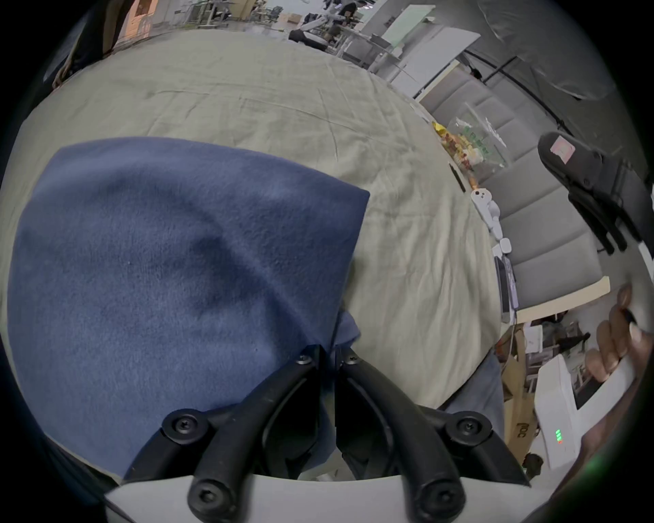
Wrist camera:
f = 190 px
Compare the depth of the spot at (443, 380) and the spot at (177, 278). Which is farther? The spot at (443, 380)
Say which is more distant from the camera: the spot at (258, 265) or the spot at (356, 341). The spot at (356, 341)
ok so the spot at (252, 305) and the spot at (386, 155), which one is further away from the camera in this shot The spot at (386, 155)
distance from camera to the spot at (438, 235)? 24.6 cm
